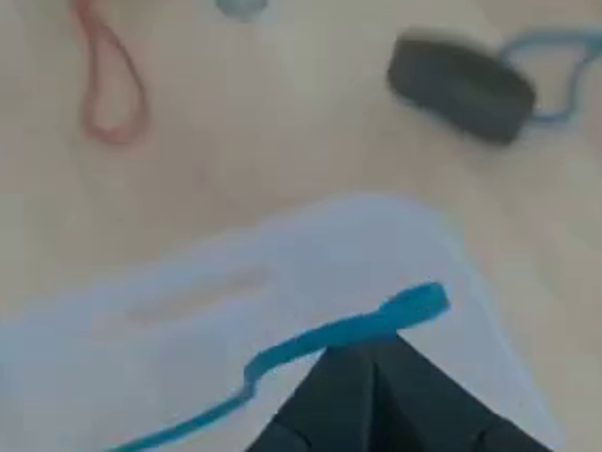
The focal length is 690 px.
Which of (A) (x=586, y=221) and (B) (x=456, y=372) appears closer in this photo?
(B) (x=456, y=372)

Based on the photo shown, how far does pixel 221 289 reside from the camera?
0.806ft

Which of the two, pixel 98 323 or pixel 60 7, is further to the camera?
pixel 60 7

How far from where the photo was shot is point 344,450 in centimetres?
6.8

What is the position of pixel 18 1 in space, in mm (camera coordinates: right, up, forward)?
(-127, 101, 312)

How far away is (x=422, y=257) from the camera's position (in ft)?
0.828

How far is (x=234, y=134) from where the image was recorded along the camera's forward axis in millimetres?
278

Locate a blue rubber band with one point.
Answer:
[346,338]

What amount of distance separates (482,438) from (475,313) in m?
0.176

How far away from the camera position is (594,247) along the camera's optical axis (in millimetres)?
255

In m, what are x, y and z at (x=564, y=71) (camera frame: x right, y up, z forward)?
(0.111, 0.065, 0.294)

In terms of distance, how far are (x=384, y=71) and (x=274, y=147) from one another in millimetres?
60

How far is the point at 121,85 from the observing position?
11.37 inches

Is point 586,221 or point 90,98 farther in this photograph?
point 90,98

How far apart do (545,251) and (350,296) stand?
0.245 feet

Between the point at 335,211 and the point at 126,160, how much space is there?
8.5 centimetres

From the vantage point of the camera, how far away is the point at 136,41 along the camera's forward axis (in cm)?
30.1

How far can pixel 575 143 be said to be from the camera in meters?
0.277
